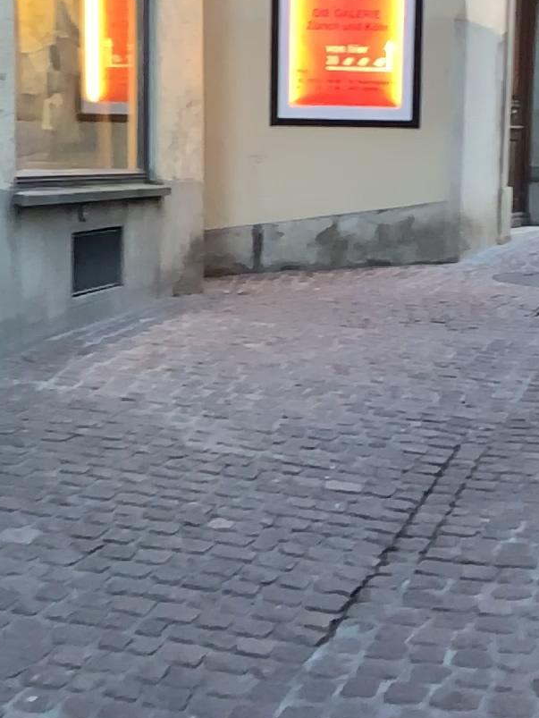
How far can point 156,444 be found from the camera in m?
4.86

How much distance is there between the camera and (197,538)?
4.01 m

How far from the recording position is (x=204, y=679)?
3127mm

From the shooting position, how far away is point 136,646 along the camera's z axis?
328 cm
